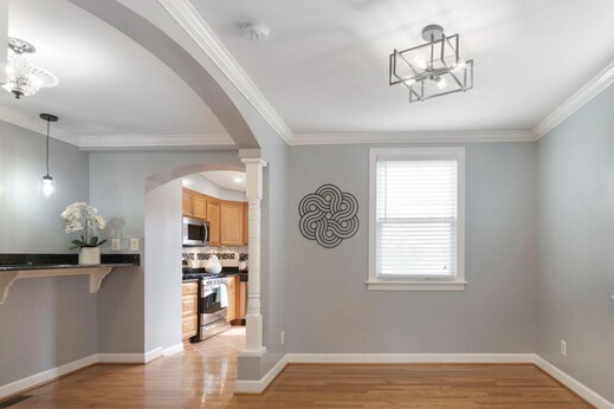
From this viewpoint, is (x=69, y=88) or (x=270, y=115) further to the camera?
(x=270, y=115)

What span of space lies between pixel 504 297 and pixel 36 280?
4.66 m

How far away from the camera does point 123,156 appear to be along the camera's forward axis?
552 cm

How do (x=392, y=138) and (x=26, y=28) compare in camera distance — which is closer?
(x=26, y=28)

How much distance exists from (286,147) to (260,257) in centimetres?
147

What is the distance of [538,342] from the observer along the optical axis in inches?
200

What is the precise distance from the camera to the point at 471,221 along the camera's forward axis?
5281mm

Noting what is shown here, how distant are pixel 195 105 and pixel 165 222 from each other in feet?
6.89

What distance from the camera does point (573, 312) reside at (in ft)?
13.8

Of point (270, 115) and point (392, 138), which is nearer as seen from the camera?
point (270, 115)

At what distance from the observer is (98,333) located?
5.45 meters

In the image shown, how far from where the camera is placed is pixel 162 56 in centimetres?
267

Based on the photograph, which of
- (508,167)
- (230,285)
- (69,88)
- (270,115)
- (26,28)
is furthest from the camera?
(230,285)

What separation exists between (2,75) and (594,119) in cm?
394

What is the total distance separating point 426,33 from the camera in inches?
112

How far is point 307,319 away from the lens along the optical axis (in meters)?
5.36

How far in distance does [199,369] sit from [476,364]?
113 inches

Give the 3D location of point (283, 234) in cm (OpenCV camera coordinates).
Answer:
(-25, 31, 514)

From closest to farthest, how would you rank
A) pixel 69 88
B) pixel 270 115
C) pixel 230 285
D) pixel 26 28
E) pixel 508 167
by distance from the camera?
pixel 26 28, pixel 69 88, pixel 270 115, pixel 508 167, pixel 230 285

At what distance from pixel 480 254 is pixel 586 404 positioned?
1772 millimetres

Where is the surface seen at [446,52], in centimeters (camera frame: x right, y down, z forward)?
(88, -96, 314)

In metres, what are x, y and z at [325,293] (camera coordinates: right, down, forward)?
(0.20, 0.96, 5.36)

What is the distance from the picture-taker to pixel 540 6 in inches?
102
